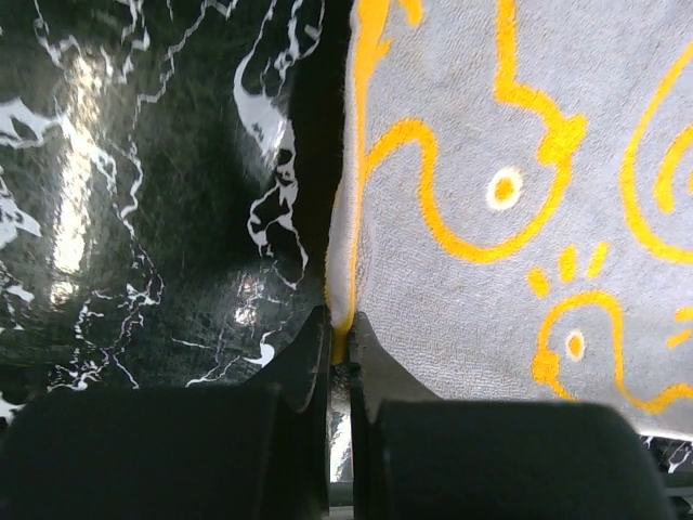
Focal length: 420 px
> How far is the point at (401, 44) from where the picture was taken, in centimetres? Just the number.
15.5
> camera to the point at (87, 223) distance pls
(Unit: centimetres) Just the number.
14.5
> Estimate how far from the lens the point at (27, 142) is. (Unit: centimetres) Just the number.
13.1
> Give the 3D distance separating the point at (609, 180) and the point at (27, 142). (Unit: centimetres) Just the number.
24.4
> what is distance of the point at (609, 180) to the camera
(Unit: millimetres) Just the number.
209
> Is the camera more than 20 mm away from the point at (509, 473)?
yep
